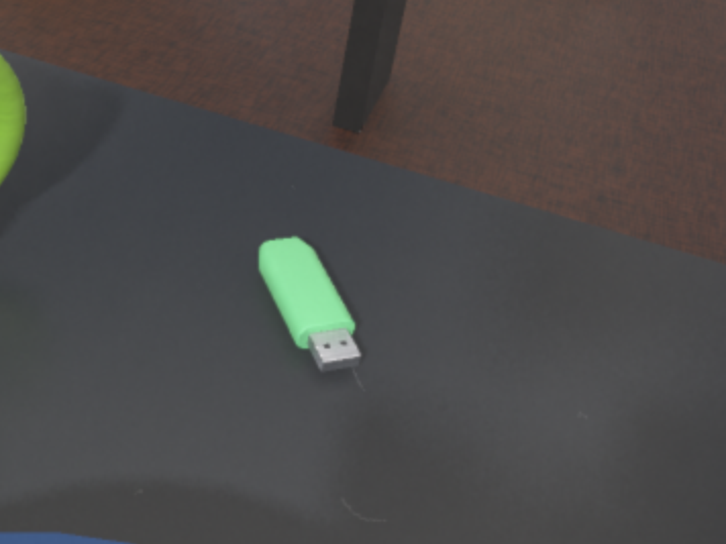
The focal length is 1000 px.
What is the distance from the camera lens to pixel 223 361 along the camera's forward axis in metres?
0.288

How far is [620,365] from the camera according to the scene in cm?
31.6

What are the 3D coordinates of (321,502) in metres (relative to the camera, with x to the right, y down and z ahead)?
(-0.011, 0.059, 0.256)

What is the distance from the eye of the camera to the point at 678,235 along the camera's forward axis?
194.9 centimetres

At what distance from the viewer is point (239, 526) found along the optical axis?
9.69 inches

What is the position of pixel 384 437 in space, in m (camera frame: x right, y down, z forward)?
(0.006, 0.046, 0.277)

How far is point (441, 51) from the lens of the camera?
7.742 feet

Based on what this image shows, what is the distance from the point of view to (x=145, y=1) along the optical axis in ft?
7.583

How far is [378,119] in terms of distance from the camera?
208.8cm

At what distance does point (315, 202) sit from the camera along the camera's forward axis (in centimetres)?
35.3

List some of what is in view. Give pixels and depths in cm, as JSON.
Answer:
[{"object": "plug", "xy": [308, 302], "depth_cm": 29.8}]
